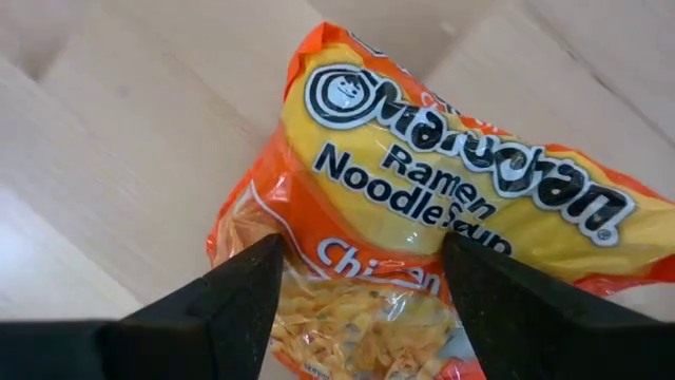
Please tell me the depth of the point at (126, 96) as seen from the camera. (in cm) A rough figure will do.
approx. 13 centimetres

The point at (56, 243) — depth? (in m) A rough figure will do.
approx. 0.15 metres

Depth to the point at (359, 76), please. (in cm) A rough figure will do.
approx. 9 centimetres

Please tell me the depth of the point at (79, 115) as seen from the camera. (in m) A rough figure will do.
approx. 0.14 metres

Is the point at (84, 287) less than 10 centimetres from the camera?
no

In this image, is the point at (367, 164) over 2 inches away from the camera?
yes

